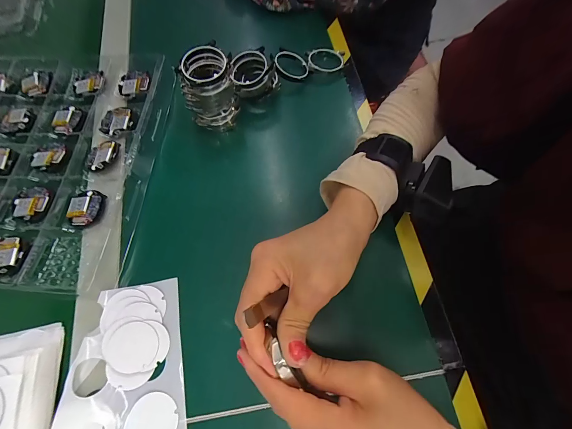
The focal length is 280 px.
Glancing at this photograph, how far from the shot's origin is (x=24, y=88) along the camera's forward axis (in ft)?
1.188

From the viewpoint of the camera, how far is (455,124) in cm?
25.2

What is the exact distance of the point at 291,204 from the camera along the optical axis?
55.7 cm

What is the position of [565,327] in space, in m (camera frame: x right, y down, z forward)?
(0.203, 0.082, 0.200)

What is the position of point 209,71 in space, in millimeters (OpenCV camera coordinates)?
(-83, -157, 302)

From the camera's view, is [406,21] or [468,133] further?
[406,21]

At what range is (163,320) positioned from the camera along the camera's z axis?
25.7 cm

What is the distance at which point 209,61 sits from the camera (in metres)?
0.292

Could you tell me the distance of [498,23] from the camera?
19.8cm

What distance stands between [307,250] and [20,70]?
48.0cm

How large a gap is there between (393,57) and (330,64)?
1.080 ft

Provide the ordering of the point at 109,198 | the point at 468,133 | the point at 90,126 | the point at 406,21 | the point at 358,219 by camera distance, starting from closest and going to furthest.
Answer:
the point at 358,219 < the point at 468,133 < the point at 109,198 < the point at 90,126 < the point at 406,21

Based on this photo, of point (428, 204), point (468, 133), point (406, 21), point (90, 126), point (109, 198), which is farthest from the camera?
point (406, 21)

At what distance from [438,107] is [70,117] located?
42.0 cm

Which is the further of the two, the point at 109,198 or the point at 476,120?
the point at 109,198

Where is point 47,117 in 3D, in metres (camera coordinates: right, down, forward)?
(-0.304, -0.125, 0.354)

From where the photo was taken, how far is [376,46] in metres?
0.554

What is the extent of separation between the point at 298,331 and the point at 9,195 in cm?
36.6

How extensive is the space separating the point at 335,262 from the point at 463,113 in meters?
0.185

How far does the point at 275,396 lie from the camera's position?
15.9 centimetres

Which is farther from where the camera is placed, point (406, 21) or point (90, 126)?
point (406, 21)

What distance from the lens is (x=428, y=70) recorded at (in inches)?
10.76

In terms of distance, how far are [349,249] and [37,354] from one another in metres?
0.272
